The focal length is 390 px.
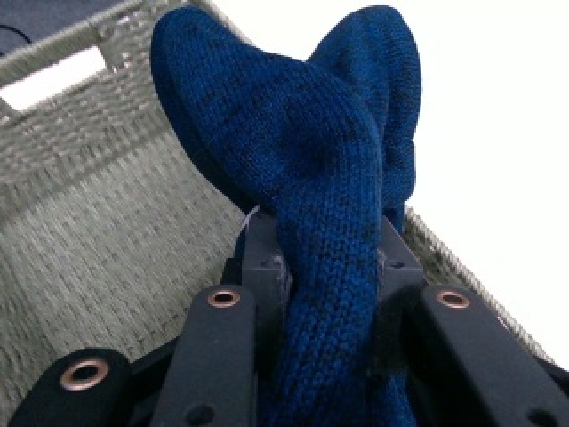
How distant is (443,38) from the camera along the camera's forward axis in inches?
17.06

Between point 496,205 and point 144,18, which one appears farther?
point 496,205

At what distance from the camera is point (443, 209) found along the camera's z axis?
0.356 meters

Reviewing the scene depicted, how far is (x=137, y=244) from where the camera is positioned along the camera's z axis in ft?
1.096

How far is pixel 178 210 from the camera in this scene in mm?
346

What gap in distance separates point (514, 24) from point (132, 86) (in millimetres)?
428

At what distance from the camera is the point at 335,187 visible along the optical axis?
0.087m

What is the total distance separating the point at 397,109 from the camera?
12.3 cm

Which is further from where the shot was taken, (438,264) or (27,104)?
(27,104)

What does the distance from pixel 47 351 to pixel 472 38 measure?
1.704 ft

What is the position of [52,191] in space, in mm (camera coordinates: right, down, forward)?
(-214, -21, 350)

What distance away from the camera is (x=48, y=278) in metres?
0.322

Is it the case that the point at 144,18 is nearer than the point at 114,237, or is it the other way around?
the point at 144,18

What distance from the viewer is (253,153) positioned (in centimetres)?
10.1

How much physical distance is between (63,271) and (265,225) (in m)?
0.296

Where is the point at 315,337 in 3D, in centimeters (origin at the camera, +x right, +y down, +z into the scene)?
(0.6, 2.4, 7.5)

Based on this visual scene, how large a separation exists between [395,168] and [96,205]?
30.0 cm
